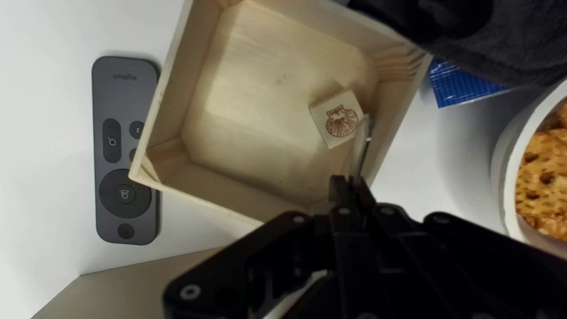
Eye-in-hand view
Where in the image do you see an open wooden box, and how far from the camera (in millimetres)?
x=200, y=197, 197 mm
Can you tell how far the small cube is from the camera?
209 mm.
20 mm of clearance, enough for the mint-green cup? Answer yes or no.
Not visible.
